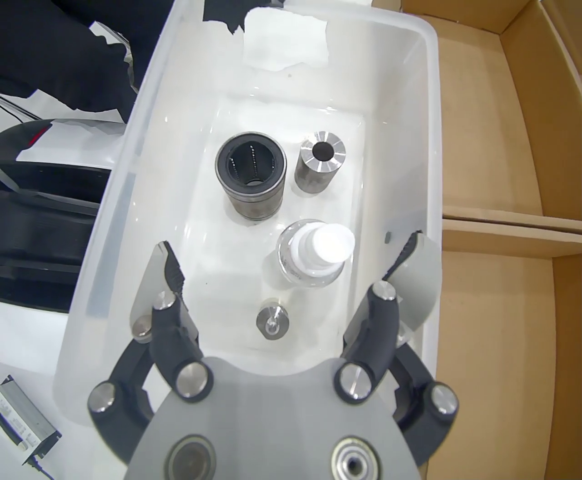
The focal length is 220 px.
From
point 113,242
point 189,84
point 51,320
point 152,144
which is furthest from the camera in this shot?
point 51,320

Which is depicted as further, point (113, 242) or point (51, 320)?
point (51, 320)

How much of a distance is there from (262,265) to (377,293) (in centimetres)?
13.9

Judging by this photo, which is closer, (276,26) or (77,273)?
(276,26)

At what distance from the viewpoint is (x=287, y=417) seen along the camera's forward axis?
50 mm

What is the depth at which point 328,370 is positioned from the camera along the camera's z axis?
6.0 centimetres

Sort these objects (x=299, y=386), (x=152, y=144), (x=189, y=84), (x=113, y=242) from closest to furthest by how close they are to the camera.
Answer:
(x=299, y=386) → (x=113, y=242) → (x=152, y=144) → (x=189, y=84)

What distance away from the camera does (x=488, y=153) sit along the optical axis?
0.24m

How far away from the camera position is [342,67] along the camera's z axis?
19.2 cm

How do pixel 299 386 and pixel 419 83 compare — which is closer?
pixel 299 386

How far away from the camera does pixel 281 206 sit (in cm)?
22.0

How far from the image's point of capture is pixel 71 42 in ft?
1.16

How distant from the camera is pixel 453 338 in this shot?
0.656 feet

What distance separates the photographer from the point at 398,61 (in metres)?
0.17

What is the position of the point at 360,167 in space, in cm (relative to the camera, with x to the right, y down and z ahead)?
(8.0, -6.8, 23.1)

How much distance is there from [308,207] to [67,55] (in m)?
0.54

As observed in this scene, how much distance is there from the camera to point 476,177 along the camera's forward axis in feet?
0.76

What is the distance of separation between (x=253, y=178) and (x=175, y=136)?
0.07m

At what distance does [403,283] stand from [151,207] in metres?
0.17

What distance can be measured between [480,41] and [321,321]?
1.427ft

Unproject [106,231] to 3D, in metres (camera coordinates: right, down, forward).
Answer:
(-0.097, 0.000, 0.115)

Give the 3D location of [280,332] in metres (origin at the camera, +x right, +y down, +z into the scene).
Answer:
(-0.004, 0.071, 0.151)

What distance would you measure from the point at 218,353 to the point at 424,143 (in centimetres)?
23.2
